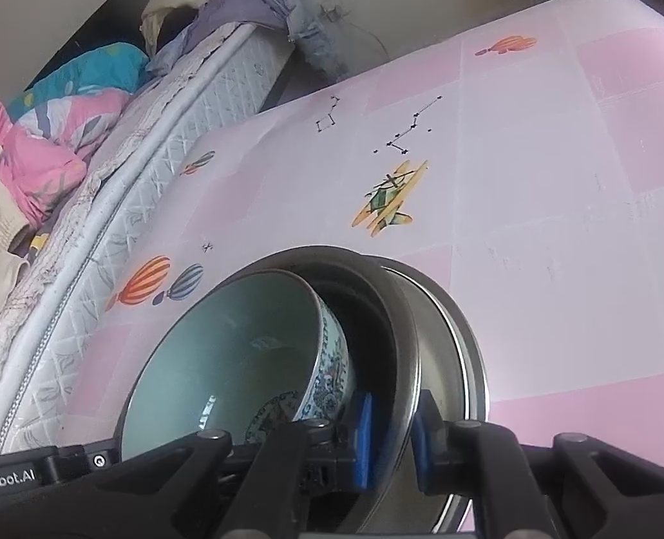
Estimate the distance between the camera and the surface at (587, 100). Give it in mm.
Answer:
275 mm.
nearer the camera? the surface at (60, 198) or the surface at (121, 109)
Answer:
The nearer one is the surface at (60, 198).
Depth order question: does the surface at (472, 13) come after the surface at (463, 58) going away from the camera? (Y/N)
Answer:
Y
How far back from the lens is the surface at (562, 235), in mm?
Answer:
Around 222 mm.
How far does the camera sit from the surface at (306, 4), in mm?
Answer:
Roughly 1419 mm.
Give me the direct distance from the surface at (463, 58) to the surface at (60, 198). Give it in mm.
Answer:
935 mm or so.
